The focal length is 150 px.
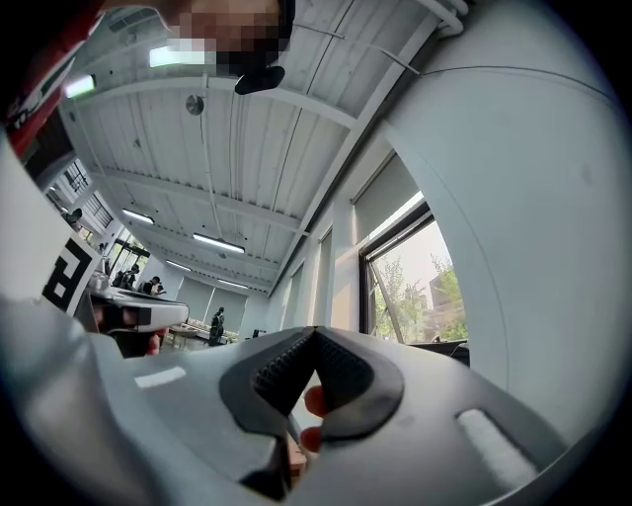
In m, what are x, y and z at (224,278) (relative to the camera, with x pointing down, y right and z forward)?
(0.775, -2.761, 4.096)

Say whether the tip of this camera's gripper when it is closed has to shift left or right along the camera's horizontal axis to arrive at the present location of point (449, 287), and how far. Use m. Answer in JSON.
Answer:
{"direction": "right", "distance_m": 0.809}

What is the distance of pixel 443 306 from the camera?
0.72 metres

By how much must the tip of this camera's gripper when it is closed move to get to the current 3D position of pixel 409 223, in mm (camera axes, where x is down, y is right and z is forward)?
(-239, 611, 752)

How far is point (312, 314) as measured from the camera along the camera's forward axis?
5.649ft

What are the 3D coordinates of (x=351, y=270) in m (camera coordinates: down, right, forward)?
(0.138, 0.279, 1.143)

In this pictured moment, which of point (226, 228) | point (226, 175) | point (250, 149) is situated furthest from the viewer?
point (226, 228)

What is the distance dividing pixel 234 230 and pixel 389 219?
2.89 metres

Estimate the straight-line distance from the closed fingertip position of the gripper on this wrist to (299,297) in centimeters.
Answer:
193.0

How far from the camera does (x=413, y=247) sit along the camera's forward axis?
949mm

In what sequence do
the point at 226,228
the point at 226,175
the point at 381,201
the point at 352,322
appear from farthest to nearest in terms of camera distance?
the point at 226,228 → the point at 226,175 → the point at 381,201 → the point at 352,322

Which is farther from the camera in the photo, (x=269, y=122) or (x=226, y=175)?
(x=226, y=175)

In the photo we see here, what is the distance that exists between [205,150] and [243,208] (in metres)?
1.00

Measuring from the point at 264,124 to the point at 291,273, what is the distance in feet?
9.36

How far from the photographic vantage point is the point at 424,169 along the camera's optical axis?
519 millimetres

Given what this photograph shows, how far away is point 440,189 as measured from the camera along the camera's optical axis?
1.413 feet

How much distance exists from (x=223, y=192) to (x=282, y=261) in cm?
210.9

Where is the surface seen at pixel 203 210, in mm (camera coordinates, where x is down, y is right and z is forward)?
(-798, -2080, 2347)

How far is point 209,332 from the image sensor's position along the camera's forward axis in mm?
4530

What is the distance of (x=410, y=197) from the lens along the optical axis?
81.4 cm

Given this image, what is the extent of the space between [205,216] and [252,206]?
46.17 inches

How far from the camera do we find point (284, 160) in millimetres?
1585

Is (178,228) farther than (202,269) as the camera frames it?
No

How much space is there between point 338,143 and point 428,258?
4.566 feet

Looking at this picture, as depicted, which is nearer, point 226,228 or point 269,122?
point 269,122

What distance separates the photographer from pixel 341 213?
4.657 ft

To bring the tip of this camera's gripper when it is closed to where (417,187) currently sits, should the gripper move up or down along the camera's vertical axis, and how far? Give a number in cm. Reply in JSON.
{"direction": "up", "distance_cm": 45.5}
